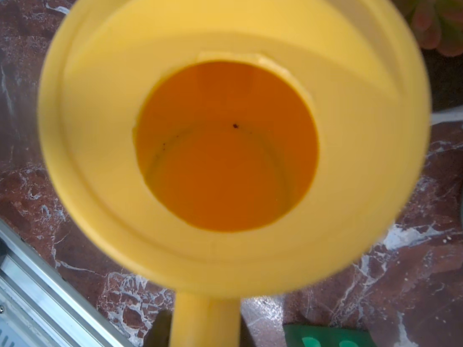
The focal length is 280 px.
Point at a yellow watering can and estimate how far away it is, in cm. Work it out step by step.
Position in the image: (292, 43)
Edge pixels: (68, 15), (349, 263)
Size in pixels = √((349 − 68)² + (263 − 15)²) = 375 px
True size ≈ 8.5 cm
Depth = focal length × true size / size in pixels = 280 × 8.5 / 375 = 6.3 cm
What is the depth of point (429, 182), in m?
0.23
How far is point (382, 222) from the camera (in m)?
0.06
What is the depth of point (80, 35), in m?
0.07
